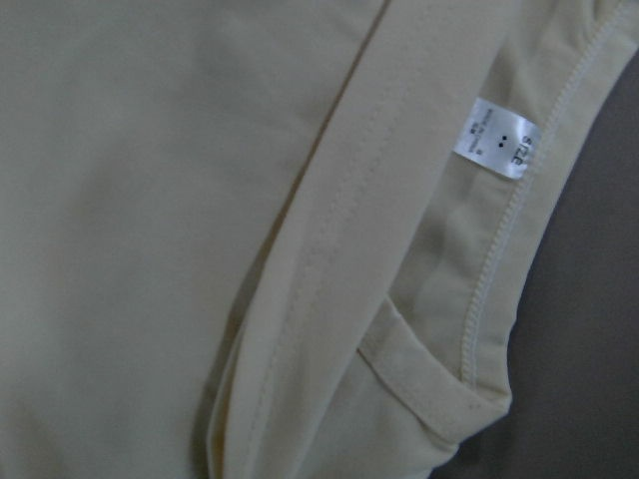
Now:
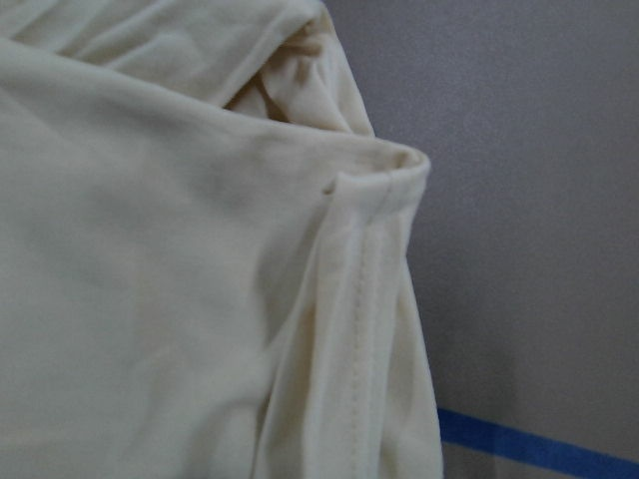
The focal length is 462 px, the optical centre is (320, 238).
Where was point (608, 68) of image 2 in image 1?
out of view
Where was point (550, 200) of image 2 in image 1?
out of view
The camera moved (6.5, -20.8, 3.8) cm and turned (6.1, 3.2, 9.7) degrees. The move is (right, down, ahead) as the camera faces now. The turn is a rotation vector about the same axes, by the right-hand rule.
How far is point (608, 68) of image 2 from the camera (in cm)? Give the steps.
In image 1: out of view, so can't triangulate
Depth by eye ≈ 17.8 cm
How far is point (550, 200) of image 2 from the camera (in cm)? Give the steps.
In image 1: out of view, so can't triangulate
Depth by eye ≈ 16.7 cm
